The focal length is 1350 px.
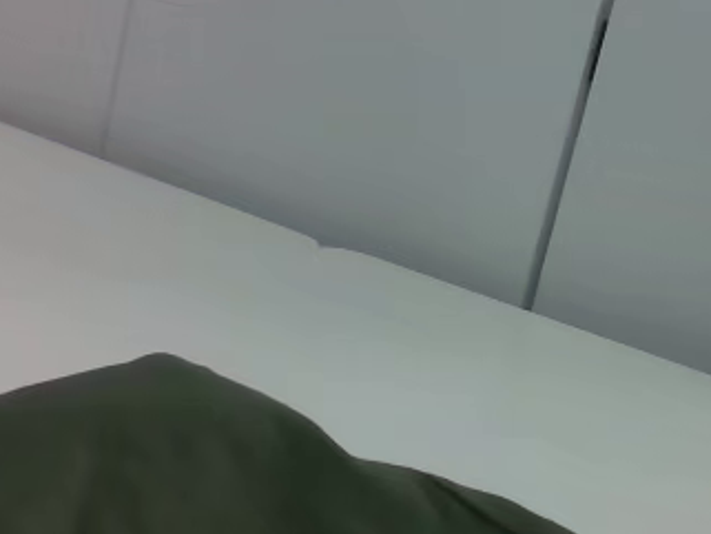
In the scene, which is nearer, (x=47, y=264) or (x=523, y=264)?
(x=47, y=264)

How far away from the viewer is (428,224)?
0.91m

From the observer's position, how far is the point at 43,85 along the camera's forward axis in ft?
3.42

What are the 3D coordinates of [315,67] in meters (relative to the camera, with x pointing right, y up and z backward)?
(-0.027, 0.138, -0.935)

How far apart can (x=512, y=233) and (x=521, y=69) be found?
107 millimetres

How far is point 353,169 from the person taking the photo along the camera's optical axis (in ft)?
3.05

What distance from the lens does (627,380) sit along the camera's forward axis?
2.508 feet

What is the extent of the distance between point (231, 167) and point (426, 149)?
0.504 feet

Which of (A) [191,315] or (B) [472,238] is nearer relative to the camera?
(A) [191,315]

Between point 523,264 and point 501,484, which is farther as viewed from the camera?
point 523,264

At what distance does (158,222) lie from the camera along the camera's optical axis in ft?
2.85

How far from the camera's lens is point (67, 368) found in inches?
22.92

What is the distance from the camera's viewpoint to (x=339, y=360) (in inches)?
26.69

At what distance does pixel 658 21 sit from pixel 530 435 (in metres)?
0.32

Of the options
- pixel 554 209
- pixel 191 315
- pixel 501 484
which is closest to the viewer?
pixel 501 484

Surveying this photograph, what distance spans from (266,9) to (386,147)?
13.2 centimetres

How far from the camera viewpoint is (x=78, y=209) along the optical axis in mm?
853

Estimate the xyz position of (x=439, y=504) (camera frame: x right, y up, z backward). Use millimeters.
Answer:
(28, -79, -449)

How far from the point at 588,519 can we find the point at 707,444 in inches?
6.27

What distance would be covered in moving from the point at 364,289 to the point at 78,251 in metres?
0.17

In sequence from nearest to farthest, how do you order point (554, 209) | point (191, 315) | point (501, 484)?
point (501, 484) < point (191, 315) < point (554, 209)

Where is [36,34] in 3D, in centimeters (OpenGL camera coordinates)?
(-23.9, 17.6, -104.1)

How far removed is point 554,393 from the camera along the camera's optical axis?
706 mm
